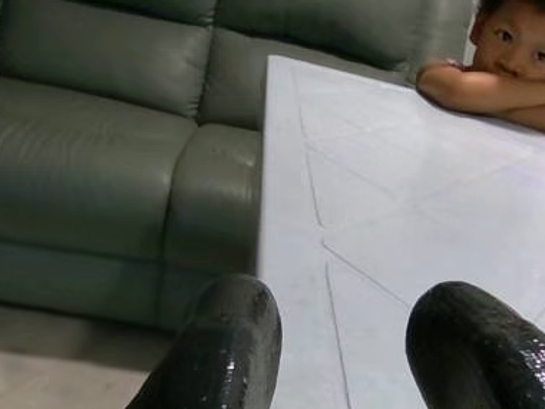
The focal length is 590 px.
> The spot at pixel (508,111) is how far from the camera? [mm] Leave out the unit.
834
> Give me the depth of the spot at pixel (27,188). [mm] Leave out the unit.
1024
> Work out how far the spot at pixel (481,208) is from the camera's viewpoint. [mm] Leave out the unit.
426
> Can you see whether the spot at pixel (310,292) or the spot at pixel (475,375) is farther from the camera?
spot at pixel (310,292)
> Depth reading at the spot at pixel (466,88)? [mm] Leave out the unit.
811
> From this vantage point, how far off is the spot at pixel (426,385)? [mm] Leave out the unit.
95
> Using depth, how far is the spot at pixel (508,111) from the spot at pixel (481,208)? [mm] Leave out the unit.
468
